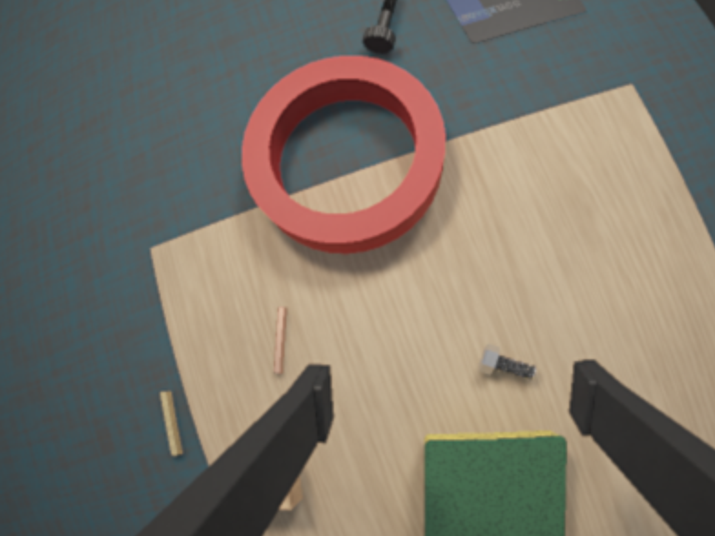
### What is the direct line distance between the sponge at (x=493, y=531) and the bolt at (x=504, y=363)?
approximately 3.2 inches

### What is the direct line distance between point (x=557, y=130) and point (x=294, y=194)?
approximately 5.9 inches

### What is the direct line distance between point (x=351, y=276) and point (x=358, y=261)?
approximately 0.3 inches

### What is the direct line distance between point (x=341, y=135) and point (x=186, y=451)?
approximately 7.6 inches

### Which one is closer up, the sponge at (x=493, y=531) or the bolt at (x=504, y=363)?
the sponge

